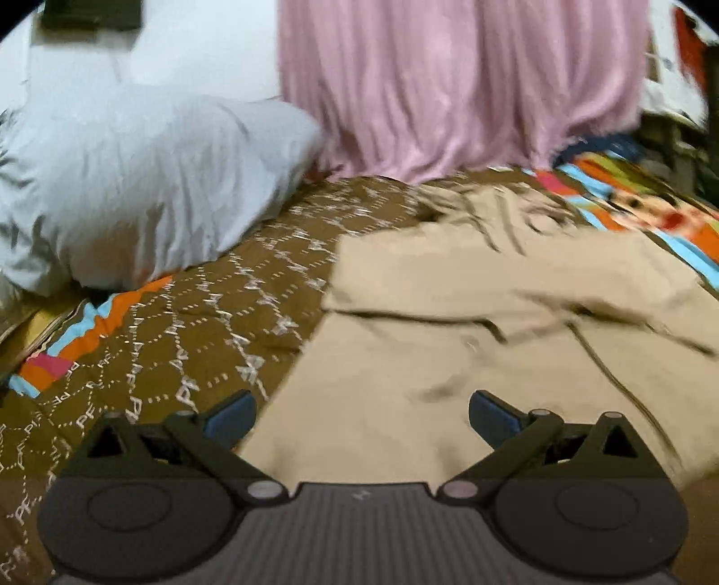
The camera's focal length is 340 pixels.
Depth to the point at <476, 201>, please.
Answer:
Close to 54.8 cm.
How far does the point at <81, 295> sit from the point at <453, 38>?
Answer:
135.0 cm or so.
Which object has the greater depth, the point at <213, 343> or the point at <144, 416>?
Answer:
That's the point at <213, 343>.
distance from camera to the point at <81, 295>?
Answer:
Approximately 48.8 cm.
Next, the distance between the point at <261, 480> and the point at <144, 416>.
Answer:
Roughly 28.2 cm in a straight line.
